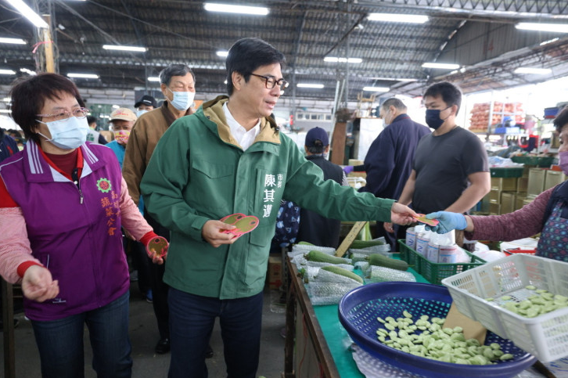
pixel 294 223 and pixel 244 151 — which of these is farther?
pixel 294 223

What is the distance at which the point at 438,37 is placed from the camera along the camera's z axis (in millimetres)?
15932

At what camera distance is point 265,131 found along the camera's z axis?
160cm

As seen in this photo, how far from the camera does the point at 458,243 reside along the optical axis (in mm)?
2004

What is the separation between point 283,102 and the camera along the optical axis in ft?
77.8

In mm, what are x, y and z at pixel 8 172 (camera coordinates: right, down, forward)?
(-1040, -62, 1409)

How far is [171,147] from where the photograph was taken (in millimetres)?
1539

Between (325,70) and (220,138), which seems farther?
(325,70)

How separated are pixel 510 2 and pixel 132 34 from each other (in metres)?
12.9

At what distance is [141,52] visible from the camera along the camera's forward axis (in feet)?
52.3

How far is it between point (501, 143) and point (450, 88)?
13525 mm

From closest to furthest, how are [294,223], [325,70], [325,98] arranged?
[294,223] < [325,70] < [325,98]

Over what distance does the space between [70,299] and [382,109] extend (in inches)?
148

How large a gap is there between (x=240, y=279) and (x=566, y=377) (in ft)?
3.75

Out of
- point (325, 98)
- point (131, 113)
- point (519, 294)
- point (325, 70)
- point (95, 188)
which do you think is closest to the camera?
point (519, 294)

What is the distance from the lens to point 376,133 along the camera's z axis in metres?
9.05

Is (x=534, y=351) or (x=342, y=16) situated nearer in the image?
(x=534, y=351)

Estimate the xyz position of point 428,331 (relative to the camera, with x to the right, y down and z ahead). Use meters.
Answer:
(0.50, 0.49, 1.26)

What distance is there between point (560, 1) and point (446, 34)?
5.49m

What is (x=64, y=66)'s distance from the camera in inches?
698

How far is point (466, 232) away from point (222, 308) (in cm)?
127

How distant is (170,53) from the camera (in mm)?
15757

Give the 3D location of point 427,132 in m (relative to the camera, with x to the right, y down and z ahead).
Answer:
(1.55, -0.61, 3.94)
